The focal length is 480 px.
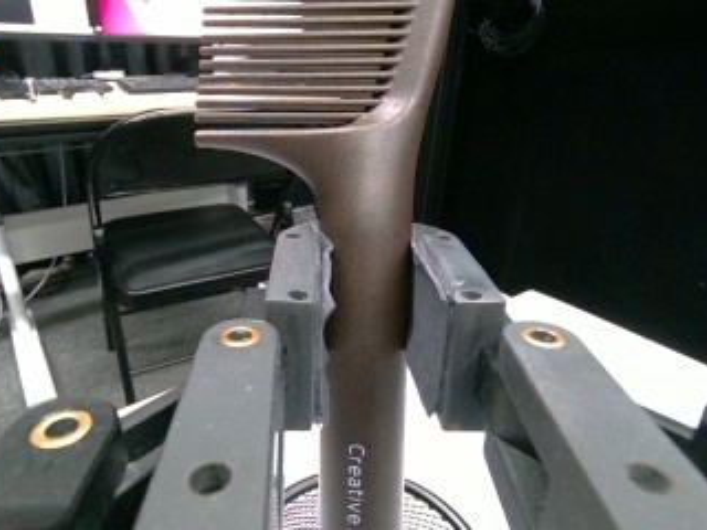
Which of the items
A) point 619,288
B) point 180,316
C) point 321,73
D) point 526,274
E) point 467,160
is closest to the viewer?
point 321,73

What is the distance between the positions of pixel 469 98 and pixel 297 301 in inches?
56.79

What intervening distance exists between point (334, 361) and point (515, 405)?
0.042 m

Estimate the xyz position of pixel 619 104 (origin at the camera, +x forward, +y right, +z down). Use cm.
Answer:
(102.2, 55.5, -33.5)

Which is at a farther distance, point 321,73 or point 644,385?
point 644,385

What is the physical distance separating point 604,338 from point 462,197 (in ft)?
3.439

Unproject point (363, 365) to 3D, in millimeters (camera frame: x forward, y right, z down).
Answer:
(101, 2, 21)

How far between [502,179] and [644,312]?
1.612 feet

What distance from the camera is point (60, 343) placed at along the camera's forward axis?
4.711 ft

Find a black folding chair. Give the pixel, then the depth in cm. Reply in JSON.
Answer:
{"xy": [171, 241], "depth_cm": 111.3}

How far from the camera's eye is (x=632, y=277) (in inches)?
41.73

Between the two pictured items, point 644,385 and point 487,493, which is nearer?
point 487,493

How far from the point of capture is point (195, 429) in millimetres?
55

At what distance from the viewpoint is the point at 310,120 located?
0.094m

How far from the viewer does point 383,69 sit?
0.306ft

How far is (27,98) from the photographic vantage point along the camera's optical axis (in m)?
0.987

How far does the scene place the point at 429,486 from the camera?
311 mm

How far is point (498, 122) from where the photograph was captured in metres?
1.315
